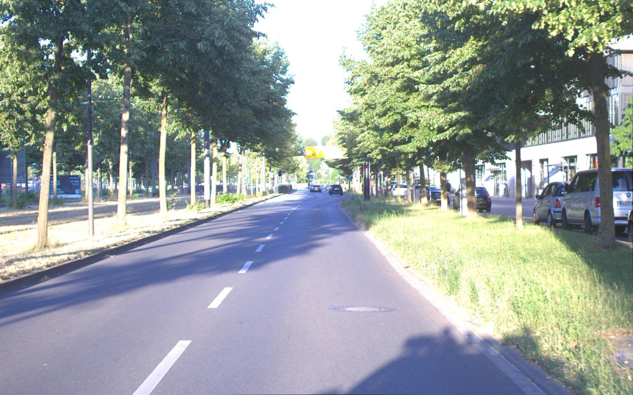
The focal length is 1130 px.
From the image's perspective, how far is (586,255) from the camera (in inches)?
882

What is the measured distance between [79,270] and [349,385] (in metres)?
12.3

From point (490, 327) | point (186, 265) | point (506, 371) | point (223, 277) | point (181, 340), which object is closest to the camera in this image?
point (506, 371)

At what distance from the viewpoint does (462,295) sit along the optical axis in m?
14.8

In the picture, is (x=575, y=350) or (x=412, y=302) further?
(x=412, y=302)

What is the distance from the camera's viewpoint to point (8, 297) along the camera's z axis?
1534 cm

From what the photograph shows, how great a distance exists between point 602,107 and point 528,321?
13480mm

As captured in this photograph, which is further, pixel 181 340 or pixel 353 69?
pixel 353 69

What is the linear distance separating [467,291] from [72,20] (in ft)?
37.4

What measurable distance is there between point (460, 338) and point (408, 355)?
1347 mm

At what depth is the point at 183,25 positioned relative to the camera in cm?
3377

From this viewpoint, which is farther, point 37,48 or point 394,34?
point 394,34

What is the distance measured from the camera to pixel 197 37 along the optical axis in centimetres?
3403

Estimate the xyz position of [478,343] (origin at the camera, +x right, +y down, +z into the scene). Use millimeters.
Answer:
(1615, 1470, 11144)

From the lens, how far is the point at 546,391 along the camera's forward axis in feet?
27.8

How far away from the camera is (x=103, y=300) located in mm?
15078

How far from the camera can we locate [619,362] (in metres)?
9.39

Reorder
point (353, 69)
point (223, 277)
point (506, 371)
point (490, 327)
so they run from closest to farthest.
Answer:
point (506, 371), point (490, 327), point (223, 277), point (353, 69)

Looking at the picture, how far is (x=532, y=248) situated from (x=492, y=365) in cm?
1601

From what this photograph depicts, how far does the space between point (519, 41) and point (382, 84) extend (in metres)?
17.2

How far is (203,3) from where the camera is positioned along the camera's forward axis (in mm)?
33063

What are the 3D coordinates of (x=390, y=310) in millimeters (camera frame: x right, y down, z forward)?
(959, 1456, 14152)

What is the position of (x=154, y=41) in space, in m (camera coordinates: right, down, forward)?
(-4.73, -4.48, 33.45)
